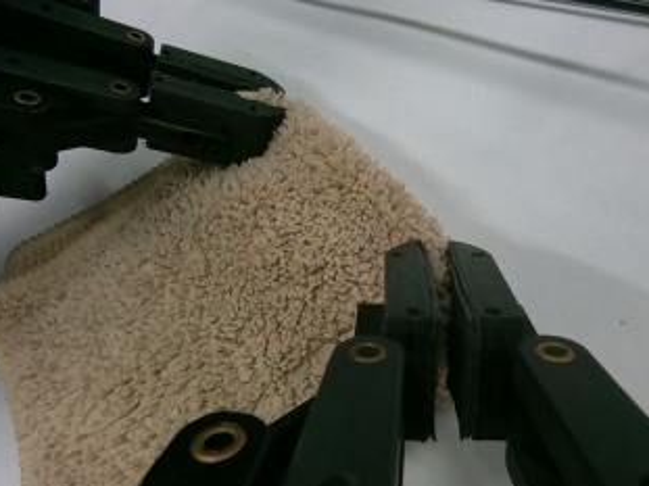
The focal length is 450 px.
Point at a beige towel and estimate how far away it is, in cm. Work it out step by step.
Position in the image: (167, 313)
Endpoints: (14, 415), (391, 179)
Size in the image = √((391 - 14)² + (415 - 179)²) = 445 px
Actual size ≈ 11.5 cm
Distance from the camera = focal length · actual size / size in the image = 450 · 11.5 / 445 = 11.6 cm
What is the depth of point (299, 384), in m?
0.095
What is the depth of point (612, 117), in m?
0.125
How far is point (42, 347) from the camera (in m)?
0.130
